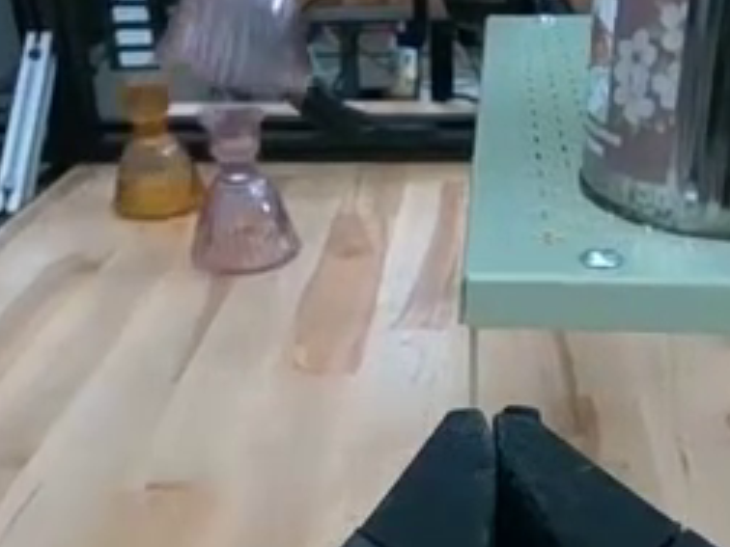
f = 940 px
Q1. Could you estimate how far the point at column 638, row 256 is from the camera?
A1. 20.3 cm.

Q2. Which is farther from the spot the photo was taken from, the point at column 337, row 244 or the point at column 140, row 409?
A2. The point at column 337, row 244.

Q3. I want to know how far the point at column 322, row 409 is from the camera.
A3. 43.4 cm.

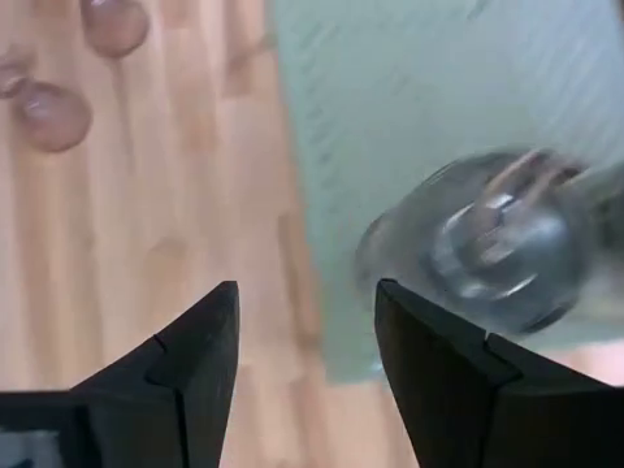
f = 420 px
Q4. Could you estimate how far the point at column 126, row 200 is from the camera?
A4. 40.2 cm.

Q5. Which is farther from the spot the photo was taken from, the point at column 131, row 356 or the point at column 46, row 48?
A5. The point at column 46, row 48.

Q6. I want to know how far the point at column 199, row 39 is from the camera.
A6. 43.5 cm.

